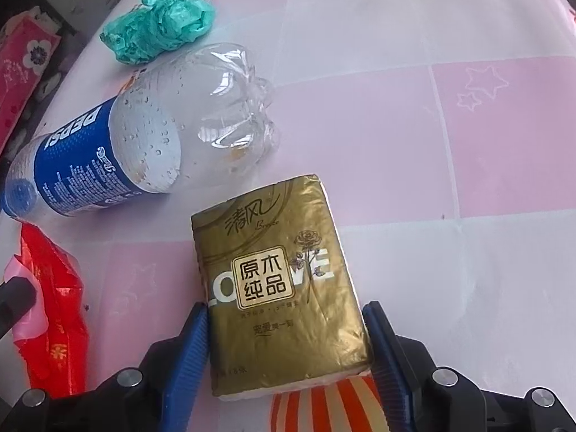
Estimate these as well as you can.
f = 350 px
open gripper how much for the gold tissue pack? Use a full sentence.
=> The true width of the gold tissue pack is 4.8cm.
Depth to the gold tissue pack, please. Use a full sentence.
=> Along the camera's viewing axis, the gold tissue pack is 11.2cm out.
